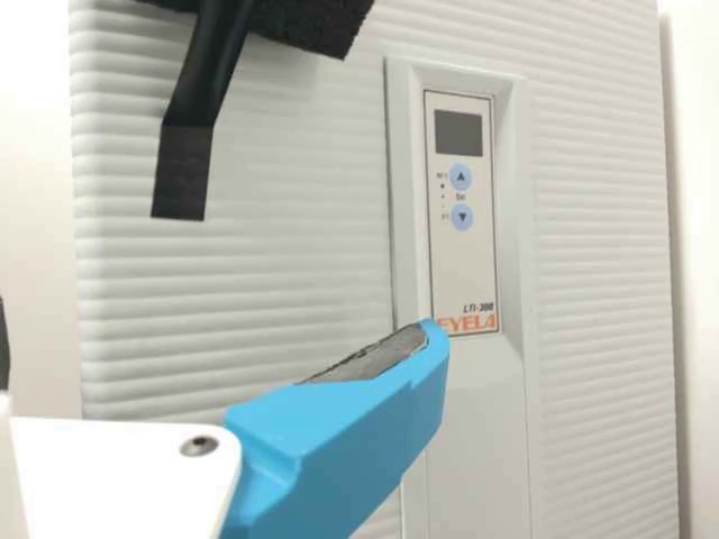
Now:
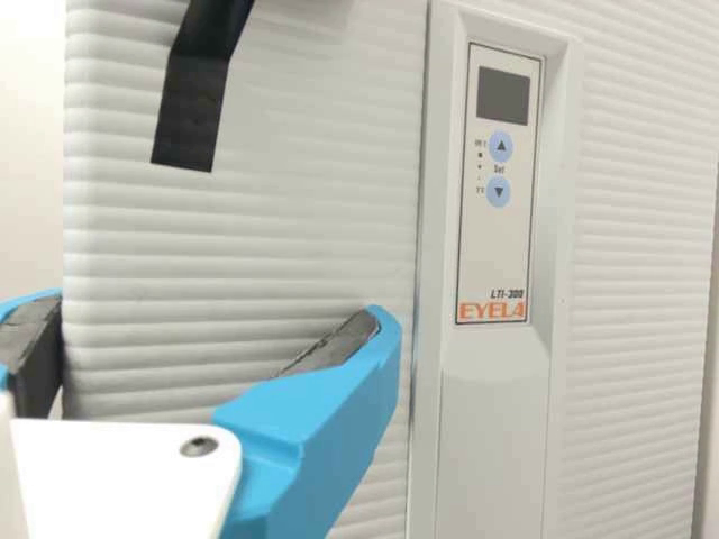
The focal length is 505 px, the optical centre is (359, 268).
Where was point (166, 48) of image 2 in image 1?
[159, 120]
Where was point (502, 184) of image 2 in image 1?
[465, 210]
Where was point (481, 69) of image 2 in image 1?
[436, 111]
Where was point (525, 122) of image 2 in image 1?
[480, 154]
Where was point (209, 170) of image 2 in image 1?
[202, 219]
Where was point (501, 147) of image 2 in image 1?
[461, 178]
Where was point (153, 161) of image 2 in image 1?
[153, 215]
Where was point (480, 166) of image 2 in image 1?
[443, 196]
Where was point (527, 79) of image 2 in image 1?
[479, 116]
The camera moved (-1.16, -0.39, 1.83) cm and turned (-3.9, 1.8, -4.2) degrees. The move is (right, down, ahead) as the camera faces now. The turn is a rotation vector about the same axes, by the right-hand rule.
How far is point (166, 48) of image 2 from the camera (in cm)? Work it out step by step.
In image 1: (159, 120)
Lens distortion: small
With the camera's turn undone = (159, 120) rotated by (3.9, -1.8, 4.2) degrees = (149, 64)
Disparity in x = 149 − 166 = -17 px
Pixels from centre = 149 − 359 = -210 px
Depth = (focal length × move right − pixels from centre × move ahead) / disparity = (505 × (-1.16) − (-210) × 1.83) / (-17) = (-585.8 − (-384.3)) / (-17) = -201.5 / (-17) = 11.9 cm
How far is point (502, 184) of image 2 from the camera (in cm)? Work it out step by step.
In image 1: (465, 210)
Lens distortion: small
With the camera's turn undone = (465, 210) rotated by (3.9, -1.8, 4.2) degrees = (455, 183)
Disparity in x = 455 − 502 = -47 px
Pixels from centre = 455 − 359 = 96 px
Depth = (focal length × move right − pixels from centre × move ahead) / disparity = (505 × (-1.16) − 96 × 1.83) / (-47) = (-585.8 − 175.68) / (-47) = -761.48 / (-47) = 16.2 cm
